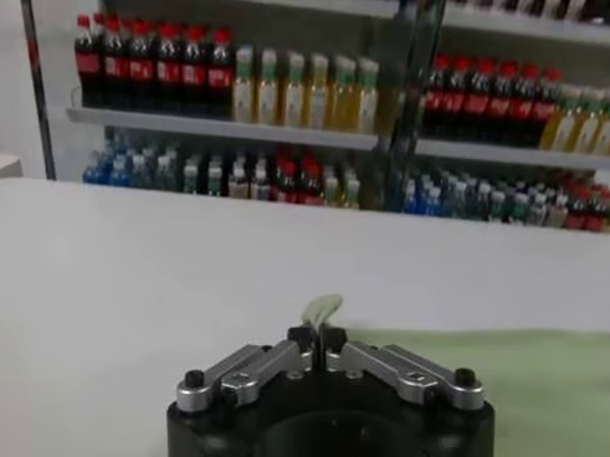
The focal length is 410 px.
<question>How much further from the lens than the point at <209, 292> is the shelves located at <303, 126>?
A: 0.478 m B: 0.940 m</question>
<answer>B</answer>
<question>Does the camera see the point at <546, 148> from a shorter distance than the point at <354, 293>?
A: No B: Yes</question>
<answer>A</answer>
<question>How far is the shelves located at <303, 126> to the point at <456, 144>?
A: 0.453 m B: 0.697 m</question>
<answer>A</answer>
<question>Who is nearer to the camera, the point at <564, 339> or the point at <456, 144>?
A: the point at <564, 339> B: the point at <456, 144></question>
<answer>A</answer>
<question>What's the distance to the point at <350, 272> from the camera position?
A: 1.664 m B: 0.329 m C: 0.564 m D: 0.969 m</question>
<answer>B</answer>
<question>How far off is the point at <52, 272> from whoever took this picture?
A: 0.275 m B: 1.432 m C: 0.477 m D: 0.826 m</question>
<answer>A</answer>
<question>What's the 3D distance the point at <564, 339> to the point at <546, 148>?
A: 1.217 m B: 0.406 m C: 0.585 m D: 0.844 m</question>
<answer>A</answer>
